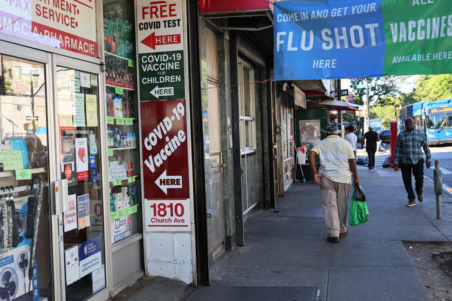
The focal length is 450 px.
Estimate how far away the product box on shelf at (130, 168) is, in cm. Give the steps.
Edges: (129, 161), (130, 176)
Real size ≈ 17.5 cm
Apparent size = √((130 - 129)² + (176 - 161)²) = 15 px
Depth = focal length × real size / apparent size = 450 × 17.5 / 15 = 525.0 cm
